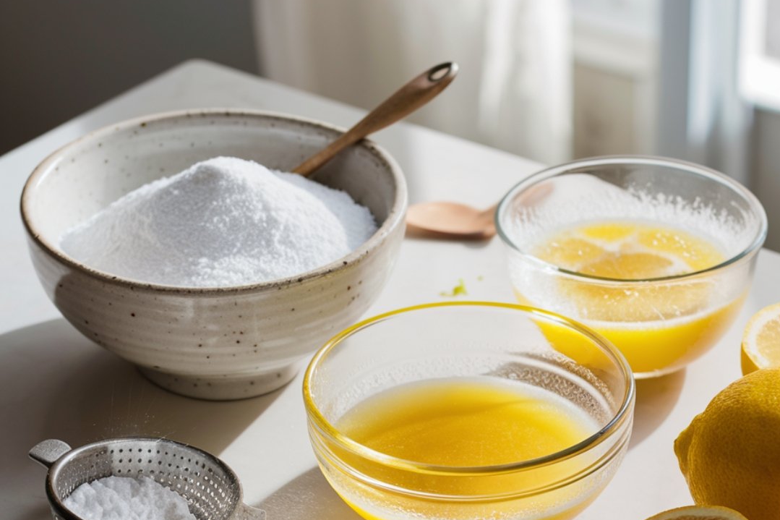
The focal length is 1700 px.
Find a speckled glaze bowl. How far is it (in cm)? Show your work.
Location: (208, 316)
Edges: (29, 235), (390, 267)
Span in the image = √((390 − 29)² + (267 − 235)²) = 362 px
Real span ≈ 14.1 cm
Depth = focal length × real span / span in the image = 1700 × 14.1 / 362 = 66.2 cm
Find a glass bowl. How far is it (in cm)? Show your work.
Location: (468, 421)
Edges: (309, 421), (632, 421)
Span in the image = 632 − 309 = 323 px
Real span ≈ 12.0 cm
Depth = focal length × real span / span in the image = 1700 × 12.0 / 323 = 63.2 cm
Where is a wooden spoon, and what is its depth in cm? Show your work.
Location: (386, 113)
Edges: (292, 172), (457, 64)
Span in the image = √((457 − 292)² + (172 − 64)²) = 197 px
Real span ≈ 8.4 cm
Depth = focal length × real span / span in the image = 1700 × 8.4 / 197 = 72.5 cm
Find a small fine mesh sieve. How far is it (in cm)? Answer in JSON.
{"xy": [162, 469], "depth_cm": 62.3}
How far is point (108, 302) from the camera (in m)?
0.63
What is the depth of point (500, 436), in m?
0.62
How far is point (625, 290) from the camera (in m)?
0.67
